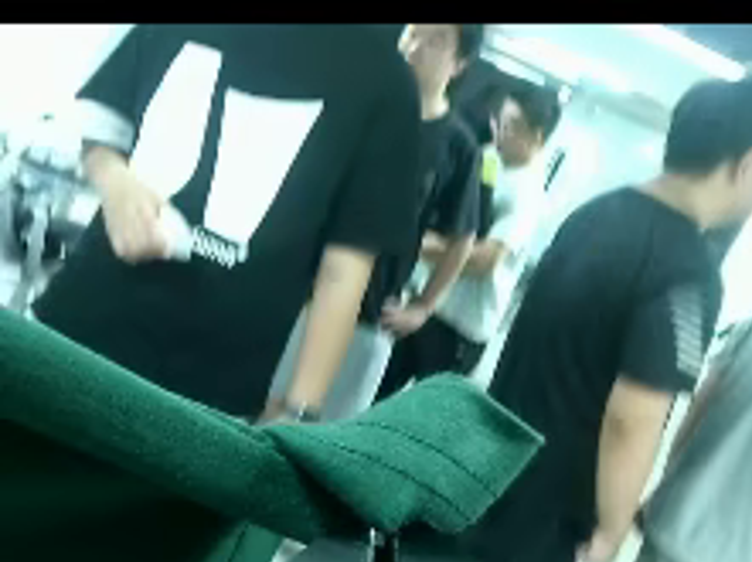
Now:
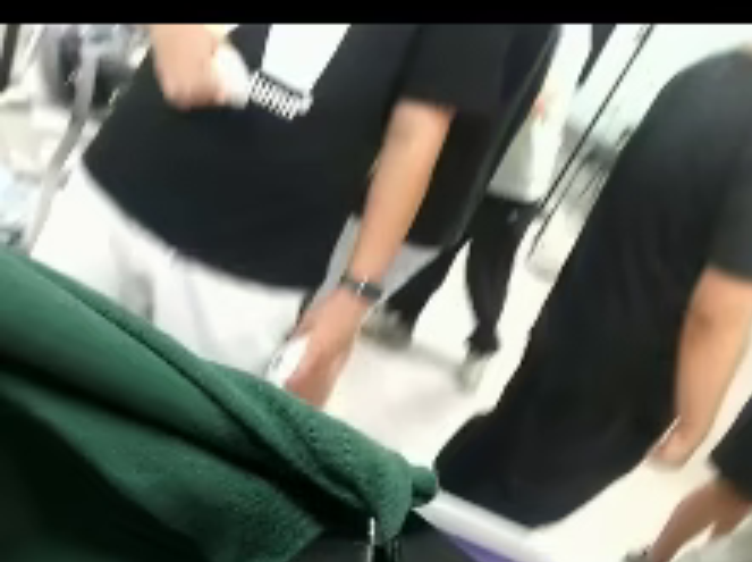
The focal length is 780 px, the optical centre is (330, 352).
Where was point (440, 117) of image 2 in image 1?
[365, 259]
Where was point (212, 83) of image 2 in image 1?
[158, 240]
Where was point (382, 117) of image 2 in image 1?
[313, 261]
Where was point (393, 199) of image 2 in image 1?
[327, 333]
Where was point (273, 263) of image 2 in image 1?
[220, 397]
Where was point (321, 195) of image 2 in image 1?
[262, 333]
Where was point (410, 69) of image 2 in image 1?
[335, 220]
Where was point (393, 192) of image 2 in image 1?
[327, 327]
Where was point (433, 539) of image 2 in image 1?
on the gripper
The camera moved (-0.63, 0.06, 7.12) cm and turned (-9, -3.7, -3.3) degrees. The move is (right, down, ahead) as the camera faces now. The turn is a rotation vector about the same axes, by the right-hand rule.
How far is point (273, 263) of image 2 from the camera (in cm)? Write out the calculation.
In image 1: (220, 397)
Lens distortion: small
Without the rotation = (220, 397) rotated by (9, 3.7, 3.3) degrees = (272, 269)
Disparity in y = 269 - 263 = 6 px, too small to triangulate
Depth by eye ≈ 99.9 cm
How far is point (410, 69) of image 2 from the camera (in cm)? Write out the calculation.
In image 1: (335, 220)
Lens distortion: small
Without the rotation = (335, 220) rotated by (9, 3.7, 3.3) degrees = (398, 91)
Disparity in y = 91 - 69 = 22 px
Pixels from centre = 91 - 352 = -261 px
Depth = (focal length · move down - pixels from centre · move ahead) / disparity = (780 · 0.06 - (-261) · 7.12) / 22 = (46.8 - (-1858.32)) / 22 = 1905.12 / 22 = 86.6 cm
